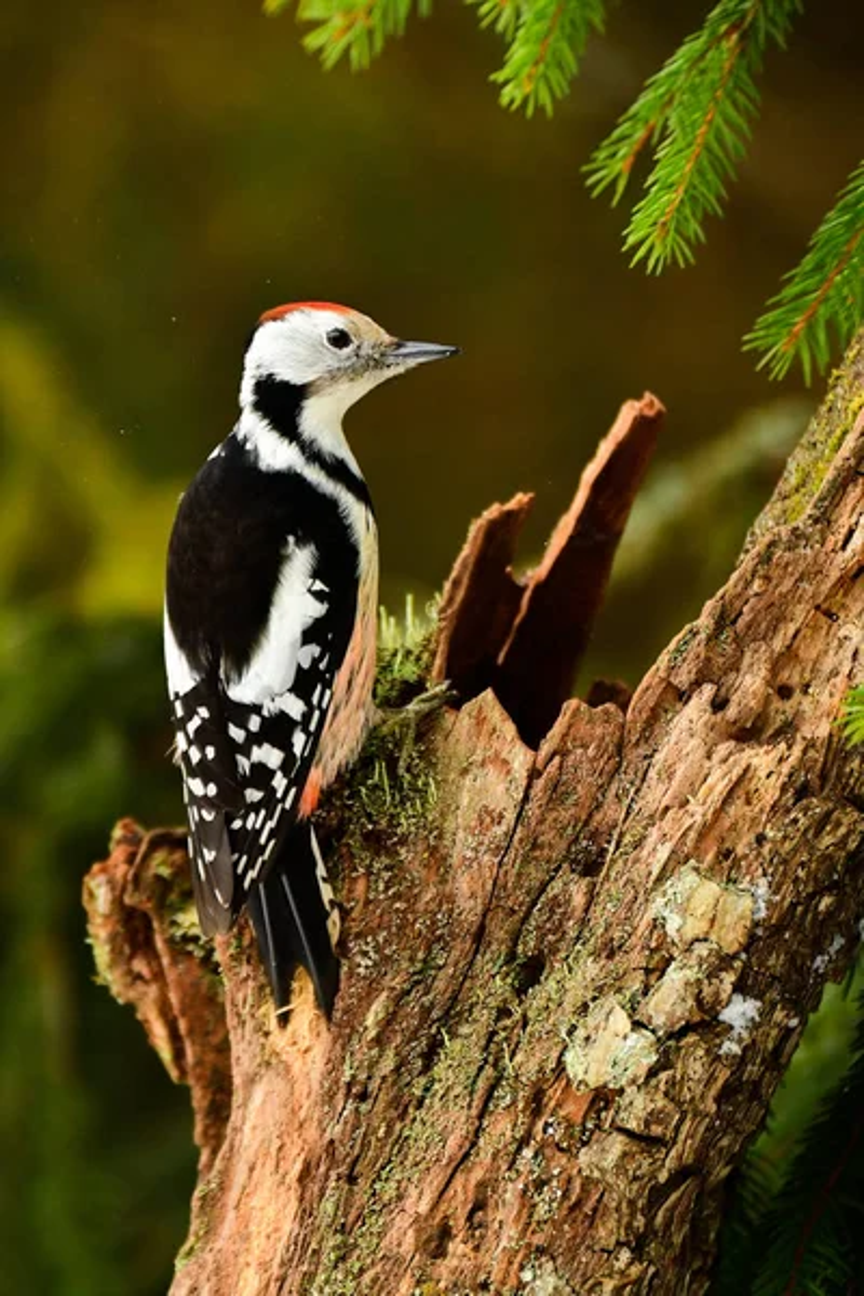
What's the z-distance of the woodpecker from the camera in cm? 58.5
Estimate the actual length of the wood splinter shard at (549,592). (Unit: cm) 9.6
